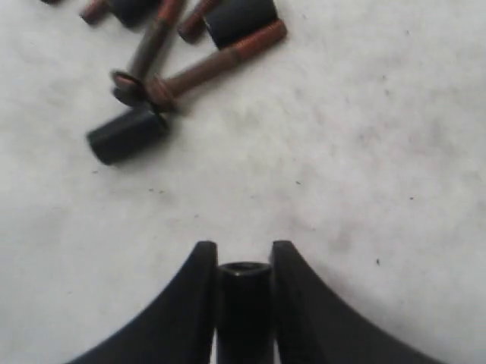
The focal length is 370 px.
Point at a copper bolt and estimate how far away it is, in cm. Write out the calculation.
Pixel: (162, 91)
Opposite edges: (150, 100), (284, 37)
Size in pixels = √((284 − 150)² + (100 − 37)²) = 148 px
Real size ≈ 7.3 cm
Distance = focal length × real size ÷ size in pixels = 370 × 7.3 ÷ 148 = 18.2 cm
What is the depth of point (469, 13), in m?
0.17
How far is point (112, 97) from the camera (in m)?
0.20
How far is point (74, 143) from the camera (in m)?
0.19
